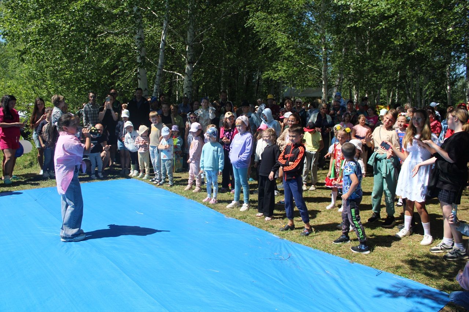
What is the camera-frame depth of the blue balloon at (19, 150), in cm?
965.6
